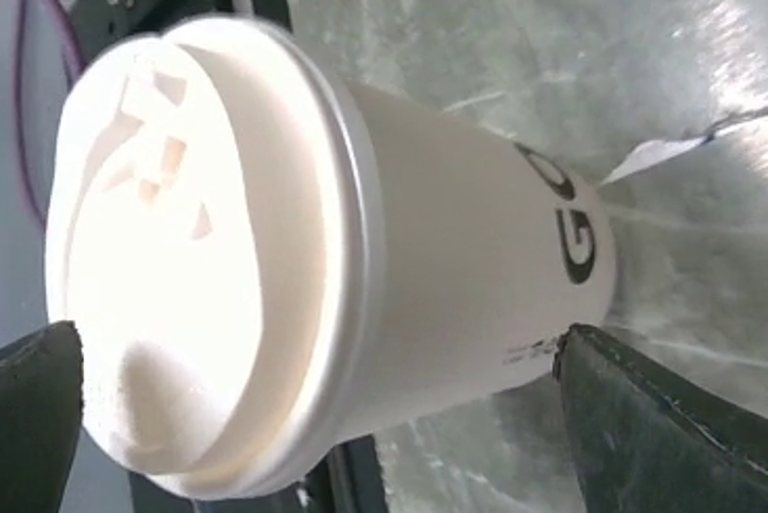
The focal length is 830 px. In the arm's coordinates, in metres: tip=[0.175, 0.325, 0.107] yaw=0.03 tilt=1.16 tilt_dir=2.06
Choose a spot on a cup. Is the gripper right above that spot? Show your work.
Cup: at (335, 277)
Going straight down, the gripper lands at: (321, 342)
Error right in the picture ≈ 0.022 m
Error up in the picture ≈ 0.010 m
Picture right, in the arm's axes = (cos(yaw), sin(yaw)) = (cos(0.03), sin(0.03)) = (1.000, 0.030)
Picture up, in the arm's axes = (-sin(yaw), cos(yaw)) = (-0.030, 1.000)
Move = error right * picture right + error up * picture up = 0.022 * (1.000, 0.030) + 0.010 * (-0.030, 1.000) = (0.022, 0.011) m
Target = tip + move = (0.175, 0.325) + (0.022, 0.011) = (0.197, 0.336) m
Distance to move = sqrt(0.022^2 + 0.011^2) = 0.025 m
Lined up (within 0.02 m)? 0.025 >= 0.02, so no
